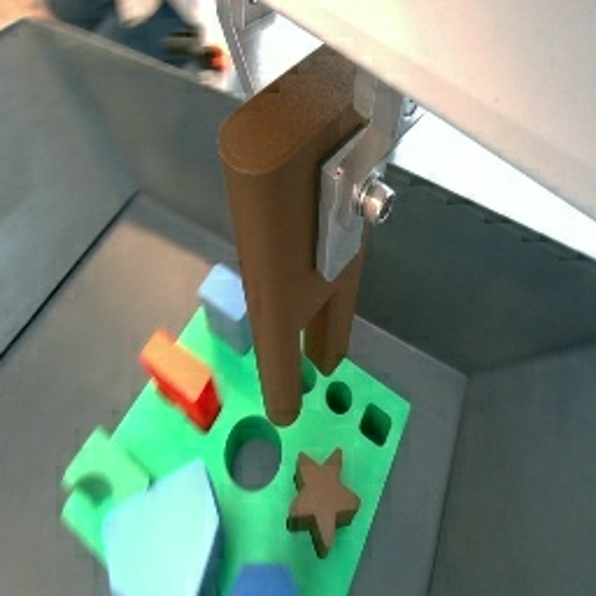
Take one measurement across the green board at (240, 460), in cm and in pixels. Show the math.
Real size ≈ 23.9 cm
Endpoints: (125, 421), (376, 507)
Size in the image = √((376 − 125)² + (507 − 421)²) = 265 px
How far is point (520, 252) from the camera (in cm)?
33.7
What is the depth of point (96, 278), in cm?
47.6
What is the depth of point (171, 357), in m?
0.315
